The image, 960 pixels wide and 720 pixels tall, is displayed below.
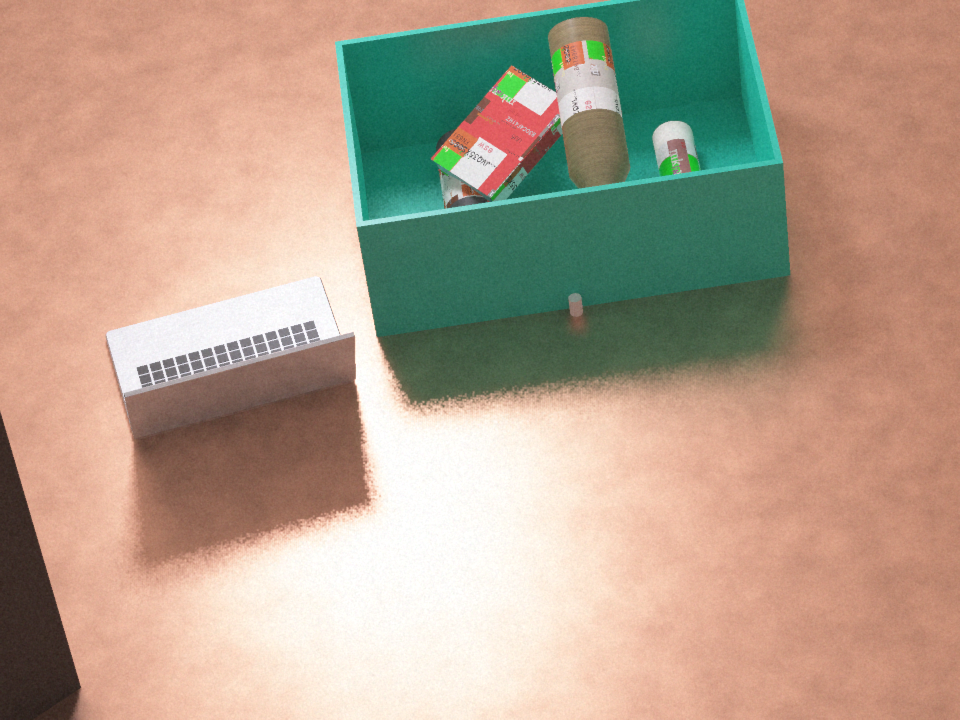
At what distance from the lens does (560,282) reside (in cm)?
521.8

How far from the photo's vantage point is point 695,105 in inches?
217.49

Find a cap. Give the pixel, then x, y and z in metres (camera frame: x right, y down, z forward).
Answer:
(575, 305), at (0.136, -0.078, 5.227)

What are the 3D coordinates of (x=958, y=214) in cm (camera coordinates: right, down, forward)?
(69.2, -21.0, 530.5)

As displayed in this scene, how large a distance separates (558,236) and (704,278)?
0.235 m

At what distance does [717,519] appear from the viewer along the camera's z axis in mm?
4947

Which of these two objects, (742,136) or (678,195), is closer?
(678,195)

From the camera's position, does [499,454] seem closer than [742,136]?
Yes

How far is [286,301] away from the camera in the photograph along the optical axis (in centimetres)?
531.2

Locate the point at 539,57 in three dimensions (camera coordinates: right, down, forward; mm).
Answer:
(88, -448, 5431)

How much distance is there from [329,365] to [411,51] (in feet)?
1.844

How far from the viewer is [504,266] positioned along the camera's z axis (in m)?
5.185

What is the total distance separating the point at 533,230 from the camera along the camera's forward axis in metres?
5.141

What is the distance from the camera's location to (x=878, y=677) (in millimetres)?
4729

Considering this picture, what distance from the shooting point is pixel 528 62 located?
5.436 m

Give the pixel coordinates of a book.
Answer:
[502,136]

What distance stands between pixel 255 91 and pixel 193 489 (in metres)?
0.825

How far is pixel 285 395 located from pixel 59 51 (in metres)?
0.897
